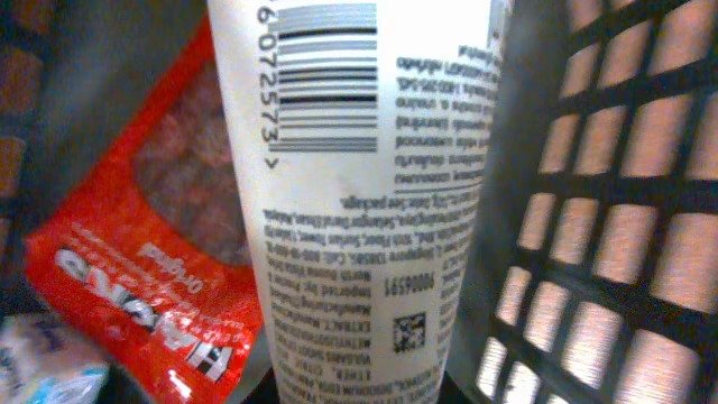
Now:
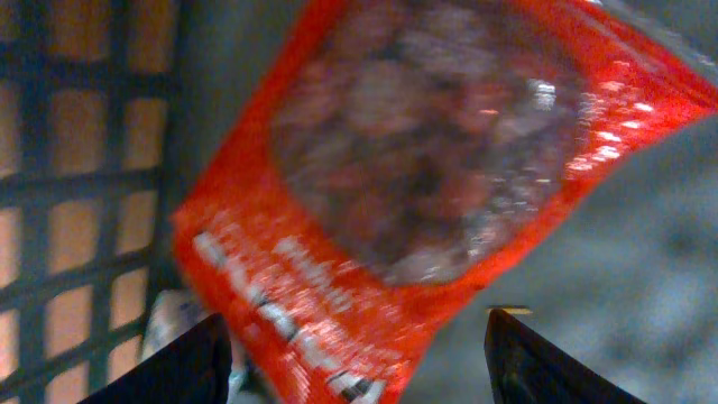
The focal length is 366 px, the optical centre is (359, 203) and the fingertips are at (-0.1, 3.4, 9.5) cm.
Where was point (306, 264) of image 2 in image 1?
[165, 261]
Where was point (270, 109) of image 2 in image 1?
[134, 148]
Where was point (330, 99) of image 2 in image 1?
[183, 140]
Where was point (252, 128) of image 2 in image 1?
[117, 162]
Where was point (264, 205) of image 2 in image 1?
[127, 220]
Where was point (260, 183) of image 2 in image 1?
[125, 203]
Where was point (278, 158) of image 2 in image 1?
[141, 183]
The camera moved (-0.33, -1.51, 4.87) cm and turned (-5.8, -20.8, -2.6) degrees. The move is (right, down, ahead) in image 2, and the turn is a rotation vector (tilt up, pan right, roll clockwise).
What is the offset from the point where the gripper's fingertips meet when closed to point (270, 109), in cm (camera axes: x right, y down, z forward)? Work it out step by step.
In image 1: (134, 148)
Lens distortion: small, but the shift is too small to rely on once the turn is undone
Estimated depth ~ 14.7 cm
Right of the camera = (x - centre x) * depth / focal length = (270 - 359) * 14.7 / 366 = -3.6 cm
Down from the camera = (y - centre y) * depth / focal length = (109 - 203) * 14.7 / 366 = -3.8 cm
Offset = (right, down, depth) - fingertips = (-3.6, -3.8, 14.7) - (-0.1, 3.4, 9.5) = (-3.5, -7.2, 5.2) cm
Between the fingers? no
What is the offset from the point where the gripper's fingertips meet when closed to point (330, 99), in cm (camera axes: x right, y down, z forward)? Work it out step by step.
In image 1: (183, 140)
Lens distortion: small
Corrected for the turn = (183, 140) rotated by (5.8, 20.8, 2.6) degrees = (329, 104)
Parallax in y = 104 - 99 = 5 px, too small to triangulate
Estimated depth ~ 14.0 cm
Right of the camera = (x - centre x) * depth / focal length = (330 - 359) * 14.0 / 366 = -1.1 cm
Down from the camera = (y - centre y) * depth / focal length = (99 - 203) * 14.0 / 366 = -4.0 cm
Offset = (right, down, depth) - fingertips = (-1.1, -4.0, 14.0) - (-0.1, 3.4, 9.5) = (-1.0, -7.4, 4.5) cm
Between the fingers? no
